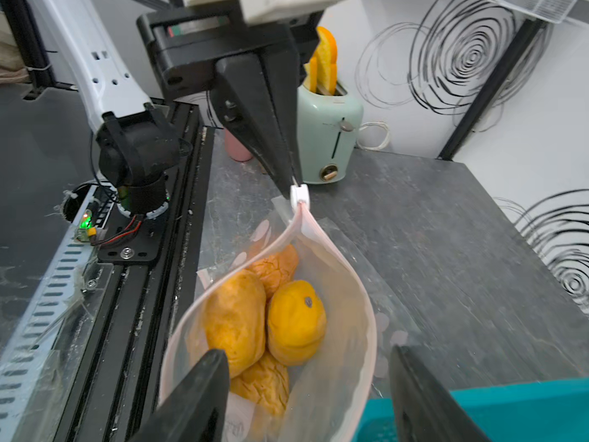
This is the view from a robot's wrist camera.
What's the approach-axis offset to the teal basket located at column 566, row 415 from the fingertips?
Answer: 12.8 cm
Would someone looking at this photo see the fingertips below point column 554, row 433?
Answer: no
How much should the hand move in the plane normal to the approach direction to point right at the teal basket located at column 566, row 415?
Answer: 29.8 cm right / 26.7 cm down
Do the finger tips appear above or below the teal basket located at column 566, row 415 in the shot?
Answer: above
